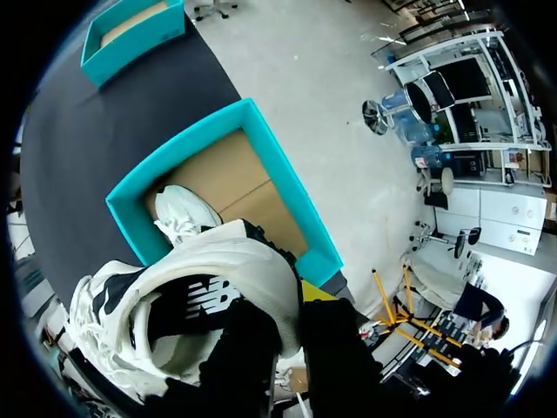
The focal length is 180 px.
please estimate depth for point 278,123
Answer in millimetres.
1199 millimetres
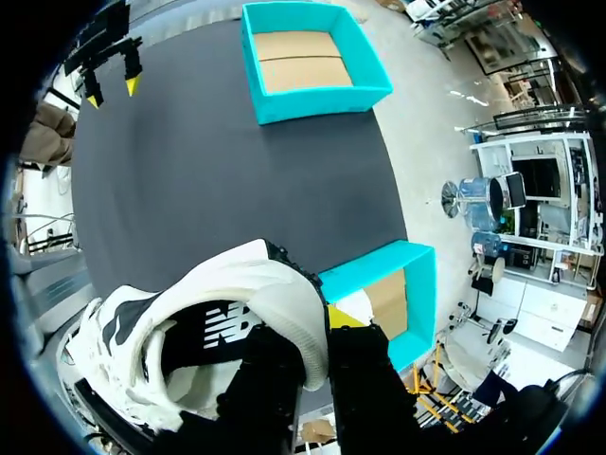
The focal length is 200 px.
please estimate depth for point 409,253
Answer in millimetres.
443 millimetres
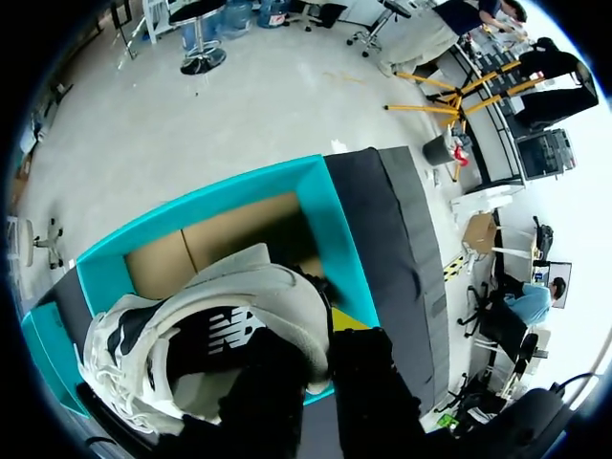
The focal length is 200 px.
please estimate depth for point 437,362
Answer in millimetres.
483 millimetres
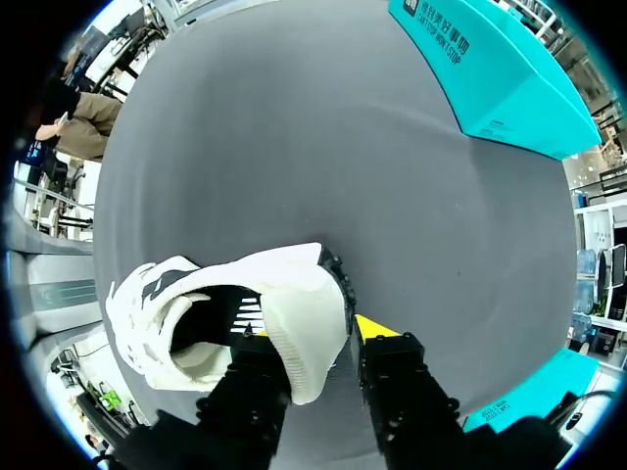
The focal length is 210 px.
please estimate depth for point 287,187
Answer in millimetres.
189 millimetres
